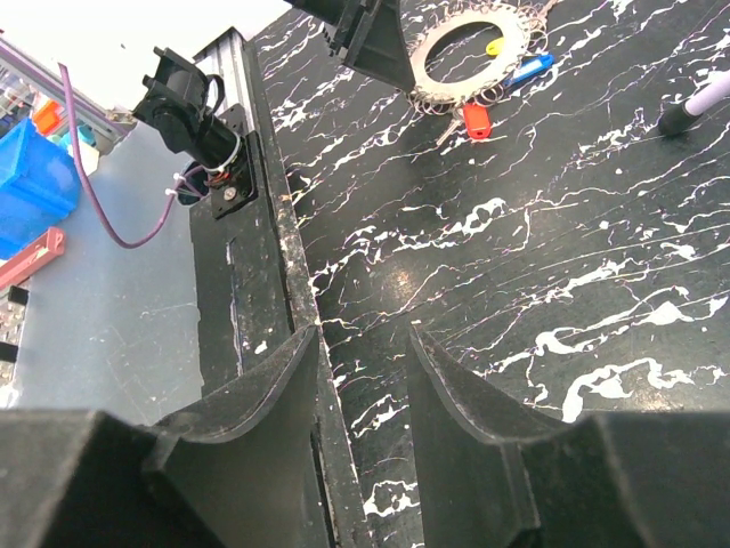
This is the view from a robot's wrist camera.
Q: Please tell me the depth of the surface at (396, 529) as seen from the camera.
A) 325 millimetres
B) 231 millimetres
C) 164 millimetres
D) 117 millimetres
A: A
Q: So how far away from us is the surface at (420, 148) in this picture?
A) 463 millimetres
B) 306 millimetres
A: A
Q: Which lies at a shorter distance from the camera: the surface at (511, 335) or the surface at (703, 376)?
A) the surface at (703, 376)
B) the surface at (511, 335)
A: A
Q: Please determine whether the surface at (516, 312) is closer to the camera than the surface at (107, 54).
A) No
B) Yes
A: B
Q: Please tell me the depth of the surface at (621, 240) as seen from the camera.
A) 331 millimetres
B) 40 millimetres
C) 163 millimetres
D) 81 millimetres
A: A
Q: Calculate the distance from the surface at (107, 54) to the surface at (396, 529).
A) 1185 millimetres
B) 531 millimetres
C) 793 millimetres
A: B
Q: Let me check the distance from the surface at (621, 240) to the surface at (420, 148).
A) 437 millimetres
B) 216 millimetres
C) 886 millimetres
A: B
